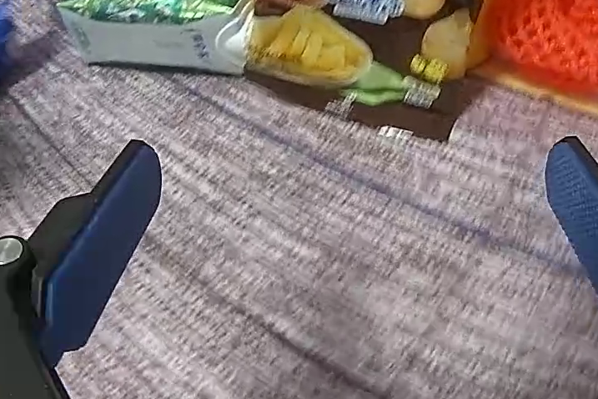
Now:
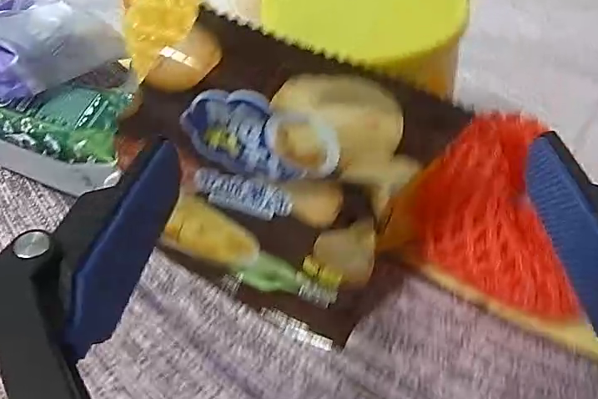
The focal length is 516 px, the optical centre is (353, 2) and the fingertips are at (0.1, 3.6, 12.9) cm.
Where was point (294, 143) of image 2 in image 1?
out of view
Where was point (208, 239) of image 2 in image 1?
[329, 56]
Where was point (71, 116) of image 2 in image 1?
out of view
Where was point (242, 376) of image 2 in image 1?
[367, 178]
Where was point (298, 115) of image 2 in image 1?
out of view
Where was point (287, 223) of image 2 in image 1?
[399, 23]
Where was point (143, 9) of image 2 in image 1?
out of view
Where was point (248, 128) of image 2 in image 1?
out of view
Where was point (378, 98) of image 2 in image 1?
out of view
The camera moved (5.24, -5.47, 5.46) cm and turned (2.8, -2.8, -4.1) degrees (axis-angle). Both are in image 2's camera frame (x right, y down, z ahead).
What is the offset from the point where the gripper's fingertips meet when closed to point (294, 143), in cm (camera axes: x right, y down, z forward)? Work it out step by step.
In image 1: out of view, so can't triangulate
Depth by eye ≈ 14.0 cm
Right of the camera = (x − centre x) × depth / focal length = (294 − 353) × 14.0 / 516 = -1.6 cm
Down from the camera = (y − centre y) × depth / focal length = (143 − 2) × 14.0 / 516 = 3.8 cm
From the fingertips = (right, down, depth) − fingertips = (-1.6, 3.8, 14.0) − (0.1, 3.6, 12.9) = (-1.7, 0.2, 1.1) cm
If I closed now, would that point be between the fingertips? maybe
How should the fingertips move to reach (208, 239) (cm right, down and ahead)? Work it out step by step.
In image 1: (329, 56)
Lens distortion: too large to triangulate
Depth by eye ≈ 17.4 cm
Right of the camera ≈ -5.5 cm
Down from the camera ≈ 8.9 cm
From the fingertips = (right, down, depth) − fingertips = (-5.5, 8.9, 17.4) − (0.1, 3.6, 12.9) = (-5.6, 5.3, 4.5) cm
If I closed now, would that point be between the fingertips? no
